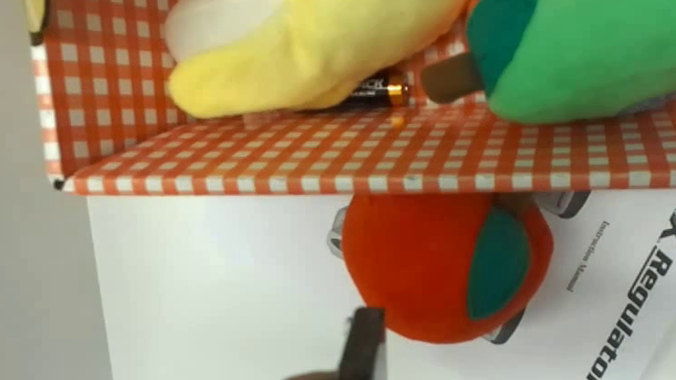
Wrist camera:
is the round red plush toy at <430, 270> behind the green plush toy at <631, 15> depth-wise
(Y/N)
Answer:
Y
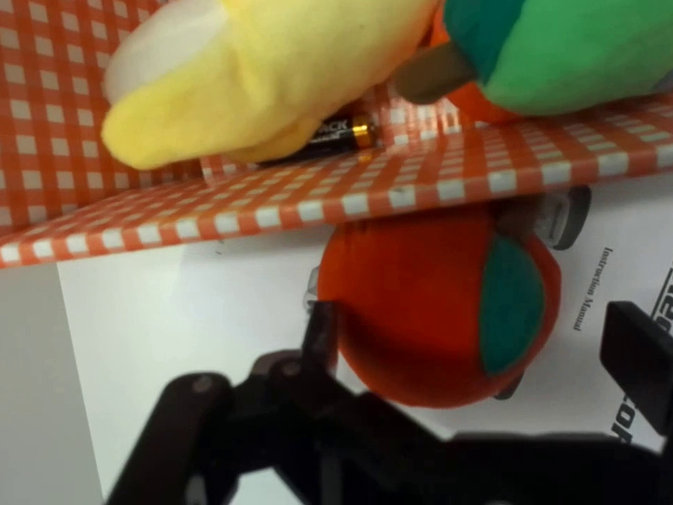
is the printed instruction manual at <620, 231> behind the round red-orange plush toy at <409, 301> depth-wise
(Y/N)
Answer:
Y
